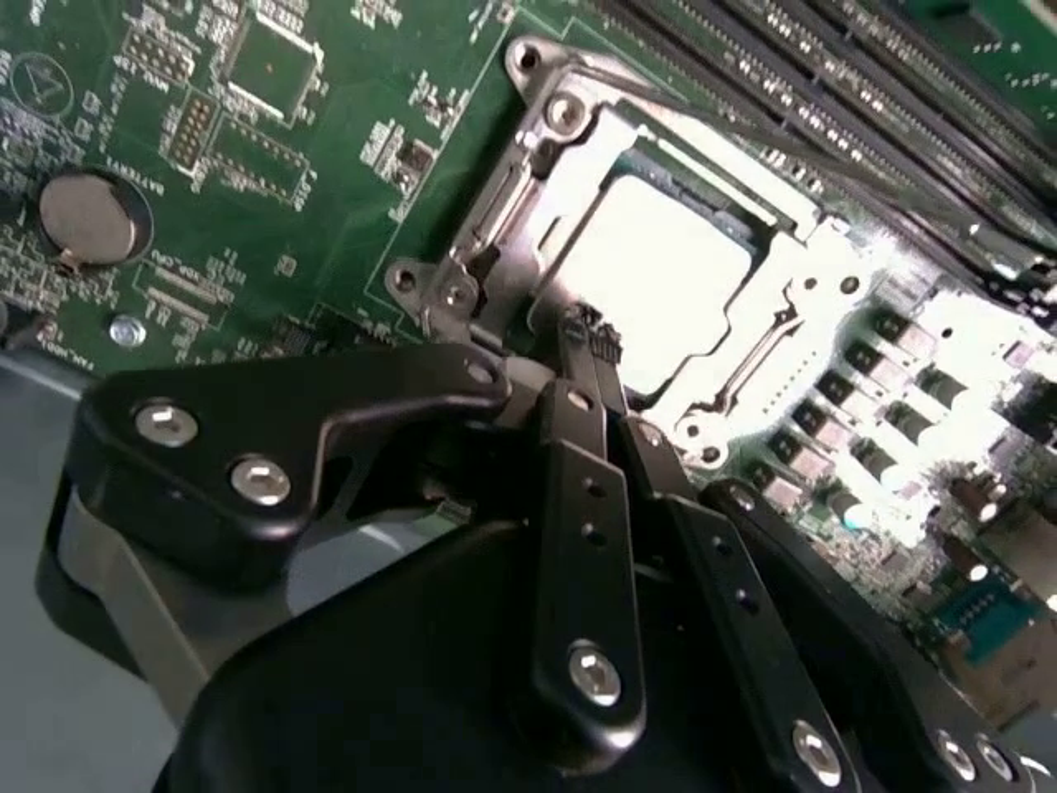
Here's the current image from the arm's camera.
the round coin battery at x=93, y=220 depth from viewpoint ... 14 centimeters
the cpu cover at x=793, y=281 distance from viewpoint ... 16 centimeters
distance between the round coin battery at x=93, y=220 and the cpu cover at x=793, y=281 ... 16 centimeters
